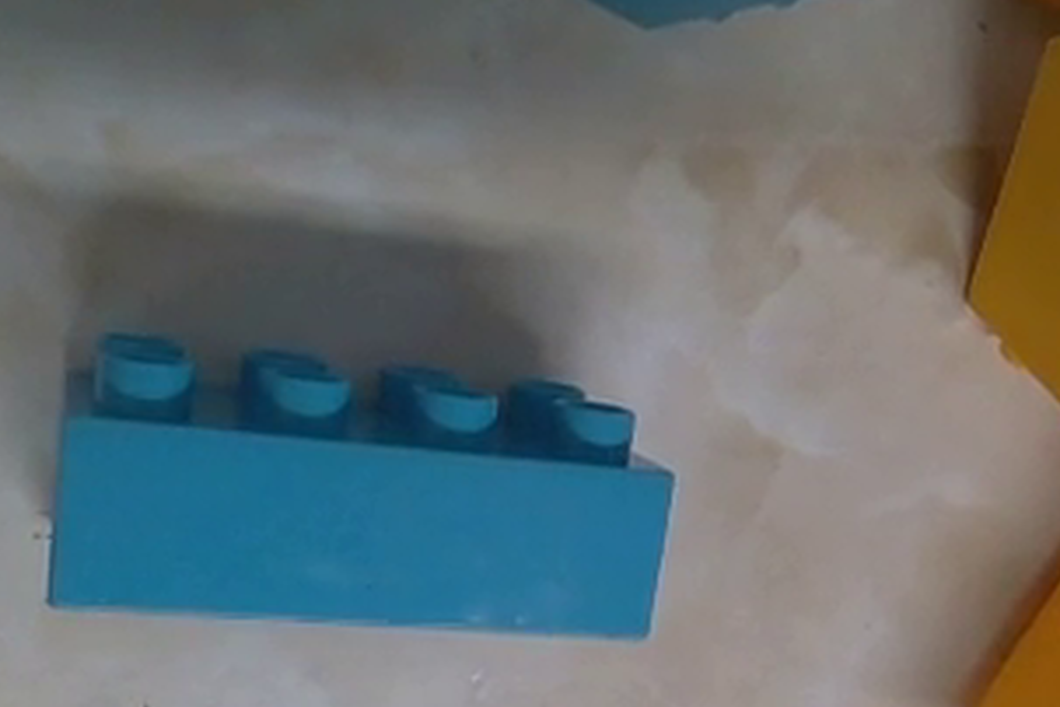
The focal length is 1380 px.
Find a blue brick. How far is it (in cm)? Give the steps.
Position in the image: (435, 505)
Opposite edges: (59, 469), (670, 506)
Apparent size = sqrt((670 - 59)^2 + (506 - 469)^2) = 612 px
Physical size: about 6.3 cm
Distance = focal length * physical size / apparent size = 1380 * 6.3 / 612 = 14.2 cm
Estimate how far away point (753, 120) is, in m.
0.17
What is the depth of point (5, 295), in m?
0.15
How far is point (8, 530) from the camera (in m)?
0.16
